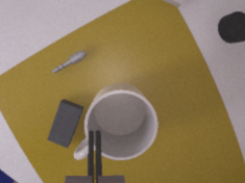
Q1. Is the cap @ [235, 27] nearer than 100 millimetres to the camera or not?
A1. no

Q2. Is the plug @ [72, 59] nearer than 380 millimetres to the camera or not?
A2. yes

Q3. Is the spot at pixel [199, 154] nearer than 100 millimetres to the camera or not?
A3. no

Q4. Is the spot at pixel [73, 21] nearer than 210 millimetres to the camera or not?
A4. no

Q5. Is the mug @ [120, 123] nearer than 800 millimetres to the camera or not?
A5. yes

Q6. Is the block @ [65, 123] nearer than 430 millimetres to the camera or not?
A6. yes

